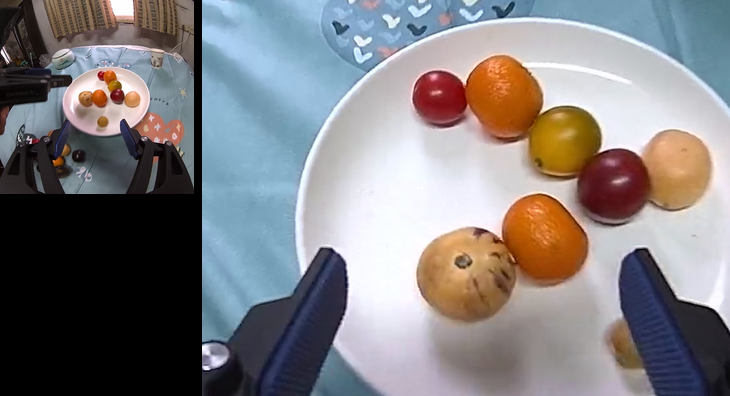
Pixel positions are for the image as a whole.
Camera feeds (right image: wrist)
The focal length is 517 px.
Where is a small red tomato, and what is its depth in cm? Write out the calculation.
Position in the image: (437, 98)
Opposite edges: (439, 71), (439, 127)
Size in pixels = 127 - 71 = 56 px
True size ≈ 3.3 cm
Depth = focal length · true size / size in pixels = 517 · 3.3 / 56 = 30.5 cm
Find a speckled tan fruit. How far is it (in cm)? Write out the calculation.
Position in the image: (467, 284)
Opposite edges: (426, 302), (507, 248)
Size in pixels = √((507 - 426)² + (302 - 248)²) = 97 px
True size ≈ 4.5 cm
Depth = focal length · true size / size in pixels = 517 · 4.5 / 97 = 24.0 cm
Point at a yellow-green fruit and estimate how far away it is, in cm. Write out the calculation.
Position in the image: (565, 139)
Opposite edges: (537, 170), (587, 111)
Size in pixels = √((587 - 537)² + (170 - 111)²) = 77 px
True size ≈ 4.2 cm
Depth = focal length · true size / size in pixels = 517 · 4.2 / 77 = 28.2 cm
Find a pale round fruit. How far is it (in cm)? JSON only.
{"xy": [676, 168], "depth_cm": 26.3}
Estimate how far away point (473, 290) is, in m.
0.222
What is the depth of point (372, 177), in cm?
28.8
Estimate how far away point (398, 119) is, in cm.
30.6
